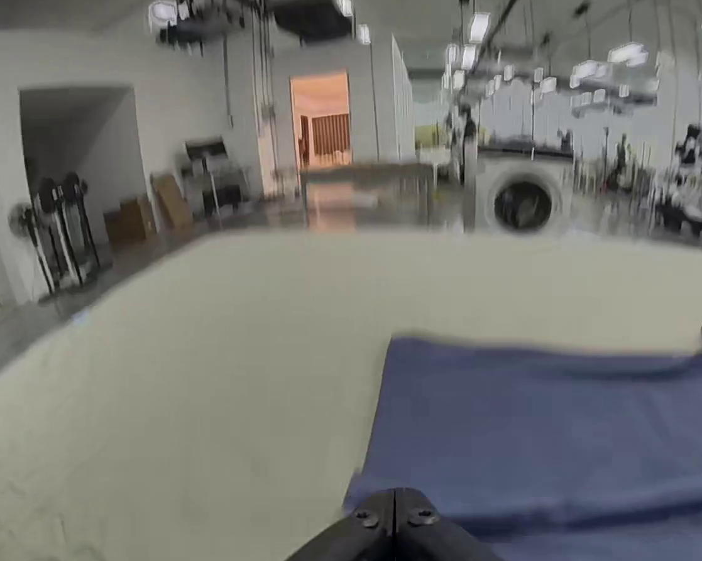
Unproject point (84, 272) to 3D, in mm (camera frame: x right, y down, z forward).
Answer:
(-3079, -217, 3424)

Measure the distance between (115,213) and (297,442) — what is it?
5.68 m

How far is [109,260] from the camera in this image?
377.9 cm

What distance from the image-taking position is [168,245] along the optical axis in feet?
13.10

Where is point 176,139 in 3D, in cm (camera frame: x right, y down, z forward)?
(-283.2, -235.7, 516.5)

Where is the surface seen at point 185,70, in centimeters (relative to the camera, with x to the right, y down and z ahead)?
(-285.6, -365.7, 509.6)

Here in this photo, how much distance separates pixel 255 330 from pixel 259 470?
24.4 centimetres

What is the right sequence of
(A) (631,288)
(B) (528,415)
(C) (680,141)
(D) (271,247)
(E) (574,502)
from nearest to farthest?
1. (E) (574,502)
2. (B) (528,415)
3. (A) (631,288)
4. (D) (271,247)
5. (C) (680,141)

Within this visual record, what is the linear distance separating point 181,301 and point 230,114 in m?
6.55

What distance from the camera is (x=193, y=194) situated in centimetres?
559.6

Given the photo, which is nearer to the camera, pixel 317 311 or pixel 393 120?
pixel 317 311

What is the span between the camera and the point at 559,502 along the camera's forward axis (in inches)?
7.30

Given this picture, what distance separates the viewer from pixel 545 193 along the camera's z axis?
187.0 centimetres

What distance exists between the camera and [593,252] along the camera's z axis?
2.345 ft

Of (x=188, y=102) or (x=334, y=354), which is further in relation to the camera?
(x=188, y=102)

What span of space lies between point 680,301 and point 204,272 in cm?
94.1

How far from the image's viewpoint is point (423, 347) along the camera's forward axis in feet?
1.25

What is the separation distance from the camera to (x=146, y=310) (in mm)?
581

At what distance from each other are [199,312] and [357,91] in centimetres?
677.3

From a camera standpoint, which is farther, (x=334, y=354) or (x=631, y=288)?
(x=631, y=288)

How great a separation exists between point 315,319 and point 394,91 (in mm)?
6858

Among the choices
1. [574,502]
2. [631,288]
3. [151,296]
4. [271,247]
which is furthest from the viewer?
[271,247]

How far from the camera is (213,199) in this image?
5568 millimetres
